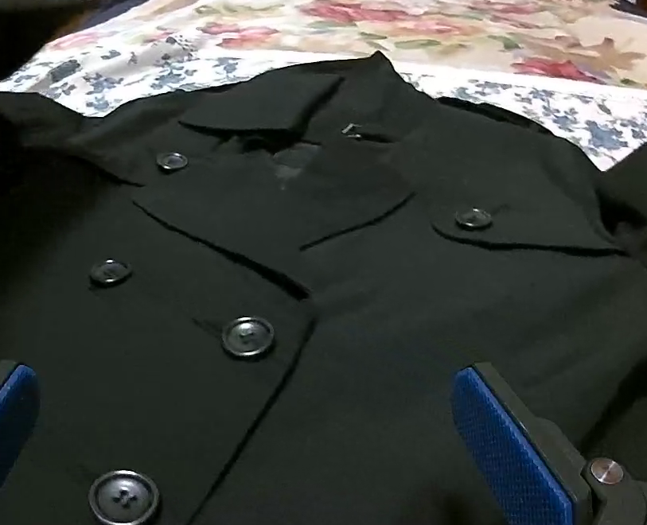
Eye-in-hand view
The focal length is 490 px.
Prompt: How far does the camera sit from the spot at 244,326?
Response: 173 mm

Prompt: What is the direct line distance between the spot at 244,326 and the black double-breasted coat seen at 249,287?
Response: 23 mm

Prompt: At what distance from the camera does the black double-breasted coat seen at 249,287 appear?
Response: 191 mm

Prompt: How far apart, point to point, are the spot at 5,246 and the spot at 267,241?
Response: 120 mm

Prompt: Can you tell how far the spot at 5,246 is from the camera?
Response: 196 mm

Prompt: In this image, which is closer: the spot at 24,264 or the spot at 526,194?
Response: the spot at 24,264

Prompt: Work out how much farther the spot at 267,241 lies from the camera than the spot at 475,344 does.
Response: 46 mm

